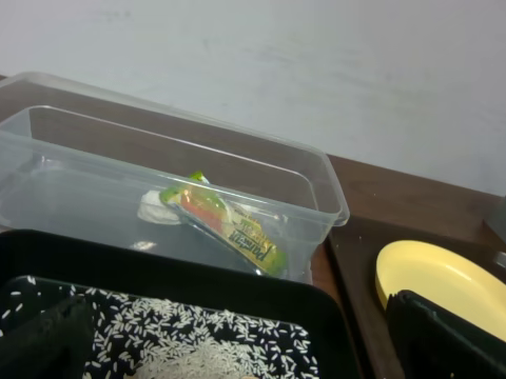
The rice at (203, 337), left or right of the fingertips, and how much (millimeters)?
25 millimeters to the left
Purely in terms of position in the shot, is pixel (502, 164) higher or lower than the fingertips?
higher
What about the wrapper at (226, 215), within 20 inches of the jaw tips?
yes
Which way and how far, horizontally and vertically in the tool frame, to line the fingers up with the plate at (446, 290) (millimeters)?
237 millimeters to the right, 199 millimeters down
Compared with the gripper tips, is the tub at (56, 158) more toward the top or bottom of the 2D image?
top
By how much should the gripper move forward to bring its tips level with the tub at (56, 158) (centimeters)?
~15.4 centimeters
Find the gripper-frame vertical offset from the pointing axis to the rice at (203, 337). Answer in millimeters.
144 millimeters down
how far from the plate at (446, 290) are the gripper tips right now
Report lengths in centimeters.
~38.3 centimeters
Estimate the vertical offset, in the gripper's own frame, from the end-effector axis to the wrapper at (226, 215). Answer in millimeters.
63 millimeters down
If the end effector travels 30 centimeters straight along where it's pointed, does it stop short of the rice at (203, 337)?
no
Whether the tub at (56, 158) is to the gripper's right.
no
